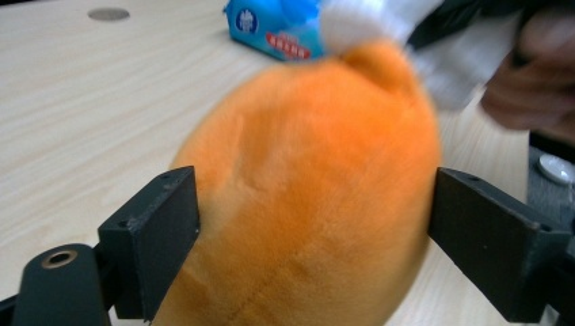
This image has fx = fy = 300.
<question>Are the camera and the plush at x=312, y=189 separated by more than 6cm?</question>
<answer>Yes</answer>
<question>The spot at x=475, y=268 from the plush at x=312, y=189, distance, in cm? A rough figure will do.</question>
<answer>I'd say 5cm.</answer>
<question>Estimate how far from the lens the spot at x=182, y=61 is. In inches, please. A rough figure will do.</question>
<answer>I'd say 13in.</answer>
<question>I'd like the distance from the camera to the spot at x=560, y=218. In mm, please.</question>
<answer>Looks like 1122mm.</answer>
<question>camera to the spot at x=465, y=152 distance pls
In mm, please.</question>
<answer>Around 278mm.</answer>
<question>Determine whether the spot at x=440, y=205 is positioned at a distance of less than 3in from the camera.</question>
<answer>No</answer>
